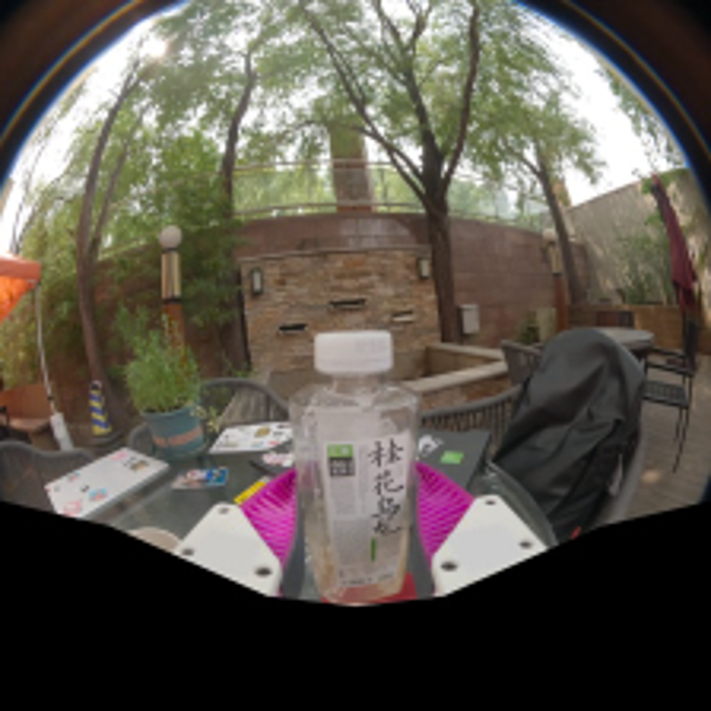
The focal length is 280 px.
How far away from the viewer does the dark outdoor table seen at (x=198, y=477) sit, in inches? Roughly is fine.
approximately 16 inches

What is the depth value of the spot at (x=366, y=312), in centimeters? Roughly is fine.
approximately 333 centimeters

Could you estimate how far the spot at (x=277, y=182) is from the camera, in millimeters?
approximately 2993 millimeters

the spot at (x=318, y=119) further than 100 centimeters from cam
yes

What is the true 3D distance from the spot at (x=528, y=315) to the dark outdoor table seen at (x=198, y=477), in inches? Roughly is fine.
approximately 195 inches

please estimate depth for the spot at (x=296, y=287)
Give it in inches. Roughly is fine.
approximately 122 inches

